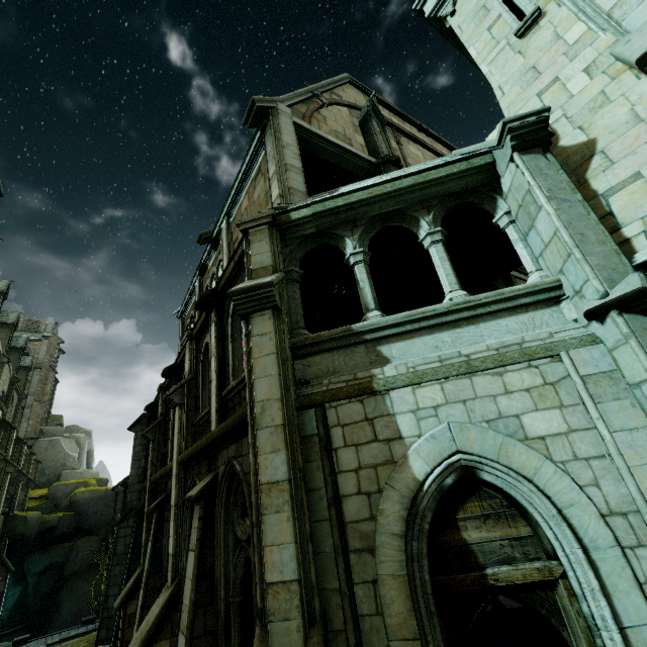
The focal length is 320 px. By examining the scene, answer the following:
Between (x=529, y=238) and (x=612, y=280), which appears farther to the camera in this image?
(x=529, y=238)

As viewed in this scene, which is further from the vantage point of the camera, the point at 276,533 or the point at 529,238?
the point at 529,238

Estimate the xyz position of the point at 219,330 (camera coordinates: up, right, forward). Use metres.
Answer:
(-0.15, -2.41, 7.51)

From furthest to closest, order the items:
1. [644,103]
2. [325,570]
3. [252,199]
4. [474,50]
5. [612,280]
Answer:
[252,199], [474,50], [644,103], [612,280], [325,570]

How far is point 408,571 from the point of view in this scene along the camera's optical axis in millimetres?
3559

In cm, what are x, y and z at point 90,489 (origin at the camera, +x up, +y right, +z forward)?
(-1762, -2469, 3428)

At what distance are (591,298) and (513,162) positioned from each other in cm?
249

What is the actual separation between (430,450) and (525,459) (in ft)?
3.48

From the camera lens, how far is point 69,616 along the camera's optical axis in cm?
2770

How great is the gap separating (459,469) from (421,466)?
451mm

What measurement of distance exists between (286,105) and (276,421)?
10225 mm

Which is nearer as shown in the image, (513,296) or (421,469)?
(421,469)

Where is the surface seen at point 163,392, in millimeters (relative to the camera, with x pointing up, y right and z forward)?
(-2868, -6636, 13398)

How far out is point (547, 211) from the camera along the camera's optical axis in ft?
15.1

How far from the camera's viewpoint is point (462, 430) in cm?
406

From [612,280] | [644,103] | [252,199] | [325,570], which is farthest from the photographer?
[252,199]

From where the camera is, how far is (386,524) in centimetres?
383

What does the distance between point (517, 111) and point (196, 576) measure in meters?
10.0

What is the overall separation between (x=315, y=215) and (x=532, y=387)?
4445mm

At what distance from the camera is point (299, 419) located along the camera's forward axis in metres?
4.53

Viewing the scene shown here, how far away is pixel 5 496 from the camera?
2542 centimetres

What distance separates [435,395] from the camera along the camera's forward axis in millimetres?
4324

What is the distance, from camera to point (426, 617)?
341 centimetres
